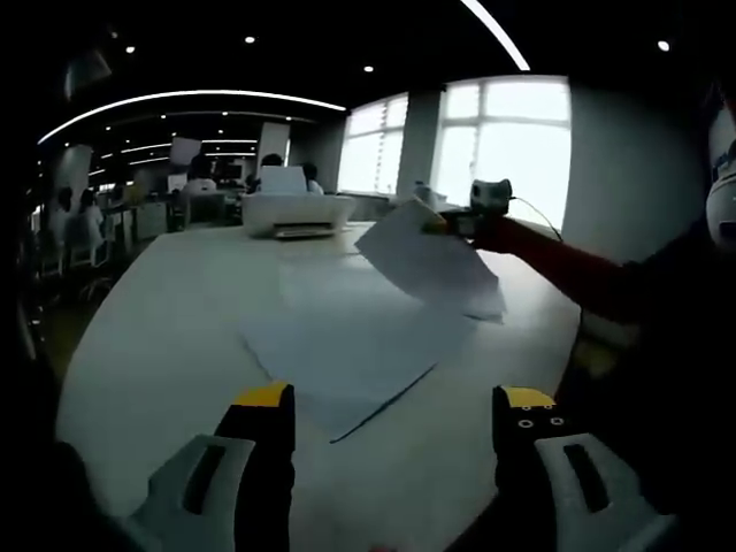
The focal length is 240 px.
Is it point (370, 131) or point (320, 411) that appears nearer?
point (320, 411)

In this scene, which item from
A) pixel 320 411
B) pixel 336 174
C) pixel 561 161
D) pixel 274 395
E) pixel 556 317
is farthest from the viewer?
pixel 336 174

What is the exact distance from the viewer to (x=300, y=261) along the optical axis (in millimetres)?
543

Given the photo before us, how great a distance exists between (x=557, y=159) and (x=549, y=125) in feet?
1.24

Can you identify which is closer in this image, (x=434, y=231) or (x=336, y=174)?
(x=434, y=231)

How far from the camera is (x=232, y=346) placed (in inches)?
8.90

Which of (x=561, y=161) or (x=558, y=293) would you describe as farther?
(x=561, y=161)

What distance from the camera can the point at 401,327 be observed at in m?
0.33

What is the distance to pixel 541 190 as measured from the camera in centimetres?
191.2

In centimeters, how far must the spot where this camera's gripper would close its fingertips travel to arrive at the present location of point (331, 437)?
8.8

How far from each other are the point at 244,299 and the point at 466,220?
0.41 metres

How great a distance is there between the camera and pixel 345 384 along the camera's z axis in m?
0.21

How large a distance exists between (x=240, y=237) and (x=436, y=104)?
9.995 ft

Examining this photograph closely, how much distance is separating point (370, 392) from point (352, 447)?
6.4 centimetres

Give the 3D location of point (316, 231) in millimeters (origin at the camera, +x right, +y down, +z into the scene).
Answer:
(-244, -155, 798)

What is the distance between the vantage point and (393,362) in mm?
254

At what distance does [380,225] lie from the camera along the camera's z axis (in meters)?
0.42

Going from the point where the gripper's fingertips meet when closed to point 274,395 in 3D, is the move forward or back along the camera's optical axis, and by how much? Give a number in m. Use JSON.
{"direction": "back", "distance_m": 0.034}

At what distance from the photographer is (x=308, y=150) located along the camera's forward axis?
207.69 inches

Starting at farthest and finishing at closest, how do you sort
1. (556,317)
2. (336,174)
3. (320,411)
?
1. (336,174)
2. (556,317)
3. (320,411)

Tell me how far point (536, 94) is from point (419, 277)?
2742 mm

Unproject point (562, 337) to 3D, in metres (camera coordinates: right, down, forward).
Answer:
(0.306, 0.106, 0.334)

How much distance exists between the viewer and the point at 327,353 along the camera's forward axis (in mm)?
253

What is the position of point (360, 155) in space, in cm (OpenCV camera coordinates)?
(-48.9, -215.6, 392.8)

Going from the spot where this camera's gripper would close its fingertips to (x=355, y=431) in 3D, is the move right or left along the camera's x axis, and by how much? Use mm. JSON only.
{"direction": "left", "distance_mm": 23}

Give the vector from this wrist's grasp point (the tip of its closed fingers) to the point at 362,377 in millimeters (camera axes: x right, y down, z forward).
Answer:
(-22, 49, 100)

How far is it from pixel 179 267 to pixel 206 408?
0.43 m
